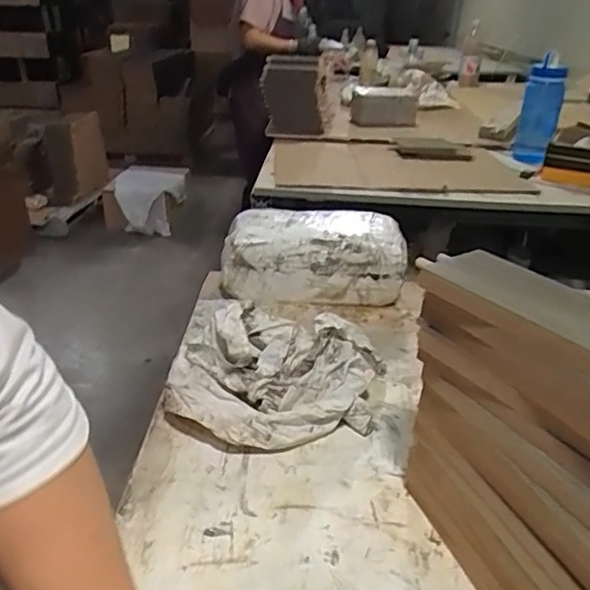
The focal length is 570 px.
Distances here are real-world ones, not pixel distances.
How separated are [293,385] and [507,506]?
0.796 feet

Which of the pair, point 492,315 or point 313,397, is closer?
point 492,315

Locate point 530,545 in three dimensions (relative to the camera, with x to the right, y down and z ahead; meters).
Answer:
(0.147, 0.155, 0.356)

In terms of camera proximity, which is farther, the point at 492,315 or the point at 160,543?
the point at 160,543

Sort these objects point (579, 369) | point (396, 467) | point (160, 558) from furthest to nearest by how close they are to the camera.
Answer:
1. point (396, 467)
2. point (160, 558)
3. point (579, 369)

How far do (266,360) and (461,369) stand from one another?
0.805 feet

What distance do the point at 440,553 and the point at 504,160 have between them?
155.4 cm

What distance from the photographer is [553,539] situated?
13.31 inches

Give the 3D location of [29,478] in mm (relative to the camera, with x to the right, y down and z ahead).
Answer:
(-142, 99, 307)

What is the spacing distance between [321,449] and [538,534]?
241 mm

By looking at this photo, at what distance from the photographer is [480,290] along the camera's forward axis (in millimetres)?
372

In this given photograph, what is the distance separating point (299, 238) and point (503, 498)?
1.618 ft

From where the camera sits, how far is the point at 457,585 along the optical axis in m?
0.42

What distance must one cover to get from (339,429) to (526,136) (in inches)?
72.06

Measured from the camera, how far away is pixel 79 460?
34.0cm

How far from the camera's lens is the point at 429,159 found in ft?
5.88

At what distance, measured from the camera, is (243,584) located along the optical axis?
0.42 meters

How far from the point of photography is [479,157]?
1772 millimetres

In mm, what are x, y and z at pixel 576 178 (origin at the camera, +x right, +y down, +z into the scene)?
(720, -297, 1462)

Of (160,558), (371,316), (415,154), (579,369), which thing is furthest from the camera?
(415,154)

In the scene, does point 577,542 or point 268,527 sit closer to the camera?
point 577,542

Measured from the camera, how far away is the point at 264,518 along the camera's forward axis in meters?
0.47

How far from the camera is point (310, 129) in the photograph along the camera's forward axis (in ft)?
7.11
